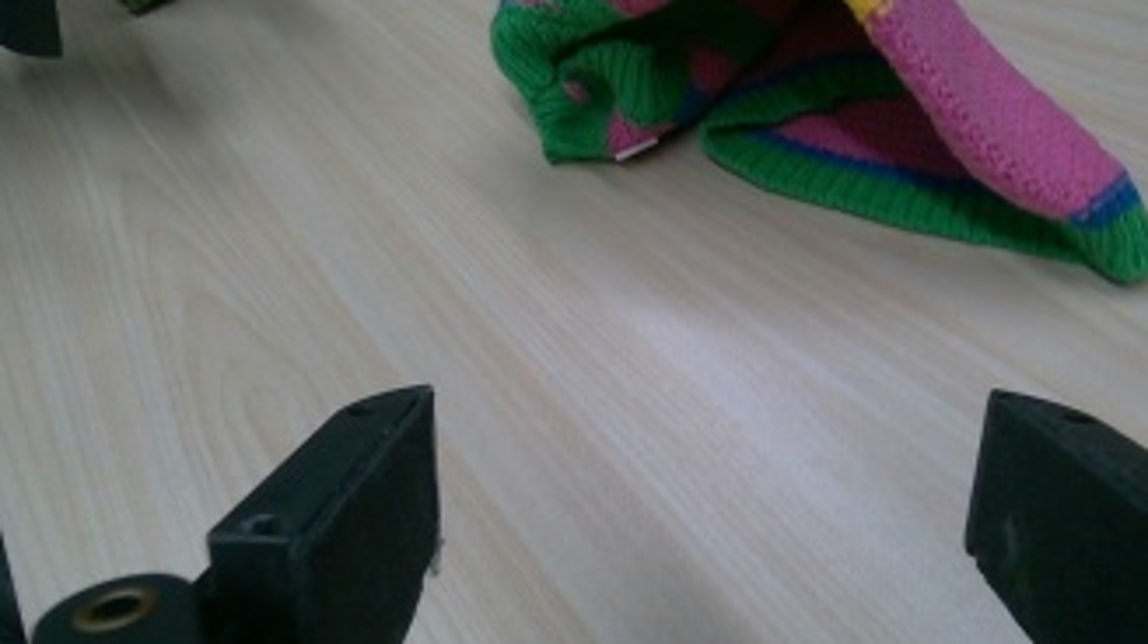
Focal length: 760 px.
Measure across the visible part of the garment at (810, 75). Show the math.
Real span ≈ 15.9 cm
Edges: (498, 9), (1090, 134)
Apparent span = √((1090 − 498)² + (134 − 9)²) = 605 px
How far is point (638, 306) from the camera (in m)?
0.214
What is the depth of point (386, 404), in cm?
9.0
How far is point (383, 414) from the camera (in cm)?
8.7
